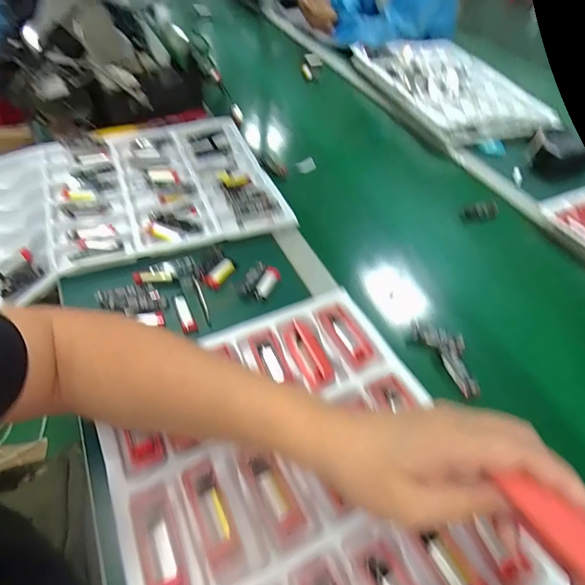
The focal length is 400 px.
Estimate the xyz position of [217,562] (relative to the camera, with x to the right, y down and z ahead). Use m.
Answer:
(-0.060, 0.215, 0.322)

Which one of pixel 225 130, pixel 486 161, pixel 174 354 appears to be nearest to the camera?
pixel 174 354

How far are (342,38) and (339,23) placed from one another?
5.5 centimetres

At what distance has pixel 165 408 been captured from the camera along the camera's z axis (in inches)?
11.87

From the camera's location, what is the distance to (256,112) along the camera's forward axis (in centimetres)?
161.6

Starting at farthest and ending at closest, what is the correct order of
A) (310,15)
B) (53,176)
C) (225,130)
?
(310,15) → (225,130) → (53,176)

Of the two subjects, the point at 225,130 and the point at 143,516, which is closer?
the point at 143,516

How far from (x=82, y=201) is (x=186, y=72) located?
0.358 metres

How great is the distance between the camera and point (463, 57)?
1100mm

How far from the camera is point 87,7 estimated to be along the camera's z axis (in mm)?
681

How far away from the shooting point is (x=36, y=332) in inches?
12.37

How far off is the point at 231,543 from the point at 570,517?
0.247 m

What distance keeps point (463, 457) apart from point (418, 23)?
1546 millimetres

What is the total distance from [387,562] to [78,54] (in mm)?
848

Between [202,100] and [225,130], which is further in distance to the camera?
[202,100]

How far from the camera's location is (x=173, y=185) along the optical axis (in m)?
0.657

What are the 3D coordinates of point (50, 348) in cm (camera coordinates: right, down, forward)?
(-18.6, 4.3, 31.1)

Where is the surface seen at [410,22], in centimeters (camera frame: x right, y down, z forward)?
(40.4, -92.3, 137.9)

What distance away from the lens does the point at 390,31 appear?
1306 mm

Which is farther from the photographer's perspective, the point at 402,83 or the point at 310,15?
the point at 310,15

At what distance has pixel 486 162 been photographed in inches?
33.28

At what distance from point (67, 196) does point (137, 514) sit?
0.486m

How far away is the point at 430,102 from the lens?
939 millimetres
